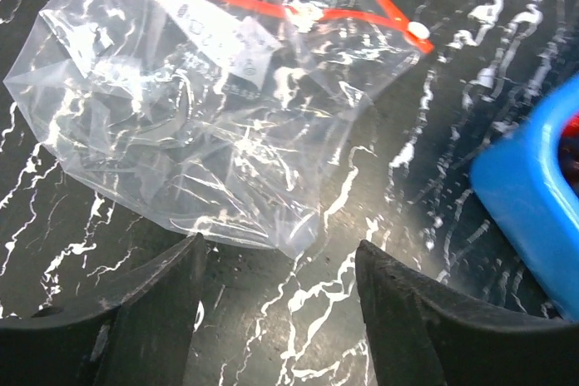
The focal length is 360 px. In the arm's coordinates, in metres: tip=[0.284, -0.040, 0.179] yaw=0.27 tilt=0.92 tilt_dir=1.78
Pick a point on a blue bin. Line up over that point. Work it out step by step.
Blue bin: pixel (540, 232)
Where the gripper would land: (267, 233)
Offset right in the picture ≈ 0.195 m
Offset up in the picture ≈ 0.003 m
Picture right, in the arm's axes = (cos(yaw), sin(yaw)) = (cos(0.27), sin(0.27)) = (0.964, 0.267)
Picture up, in the arm's axes = (-sin(yaw), cos(yaw)) = (-0.267, 0.964)
Move = offset right · picture right + offset up · picture up = 0.195 · (0.964, 0.267) + 0.003 · (-0.267, 0.964) = (0.187, 0.055) m
Target = tip + move = (0.284, -0.040) + (0.187, 0.055) = (0.471, 0.015) m
Length of the move = √(0.187² + 0.055²) = 0.195 m
Lined up already (within 0.02 m)? 0.195 ≥ 0.02, so no
